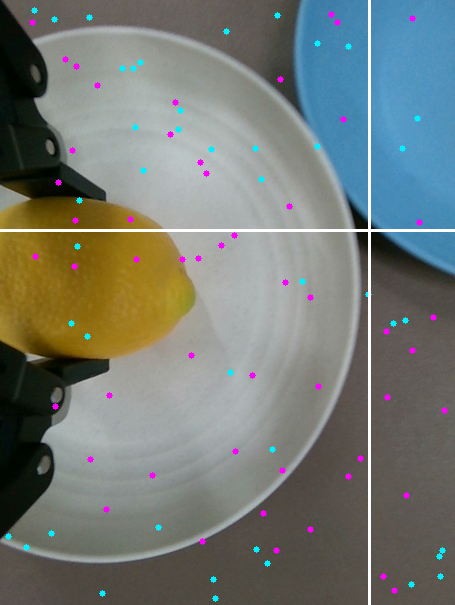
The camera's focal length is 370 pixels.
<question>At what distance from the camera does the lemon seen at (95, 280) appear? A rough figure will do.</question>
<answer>0.12 m</answer>
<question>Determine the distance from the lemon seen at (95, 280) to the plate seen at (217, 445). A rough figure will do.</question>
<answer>0.09 m</answer>
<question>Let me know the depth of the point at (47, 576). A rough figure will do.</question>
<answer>0.18 m</answer>
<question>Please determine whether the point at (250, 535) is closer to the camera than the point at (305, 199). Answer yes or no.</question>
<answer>no</answer>
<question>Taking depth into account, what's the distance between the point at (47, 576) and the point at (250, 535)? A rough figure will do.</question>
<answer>0.11 m</answer>
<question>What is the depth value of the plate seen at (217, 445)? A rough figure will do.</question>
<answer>0.16 m</answer>
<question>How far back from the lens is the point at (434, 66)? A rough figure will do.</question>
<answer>0.16 m</answer>
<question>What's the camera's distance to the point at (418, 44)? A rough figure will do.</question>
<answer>0.16 m</answer>
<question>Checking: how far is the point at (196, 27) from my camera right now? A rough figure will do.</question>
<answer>0.18 m</answer>
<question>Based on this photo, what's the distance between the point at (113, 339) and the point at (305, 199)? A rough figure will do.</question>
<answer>0.09 m</answer>
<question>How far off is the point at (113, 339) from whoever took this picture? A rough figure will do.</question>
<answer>0.13 m</answer>
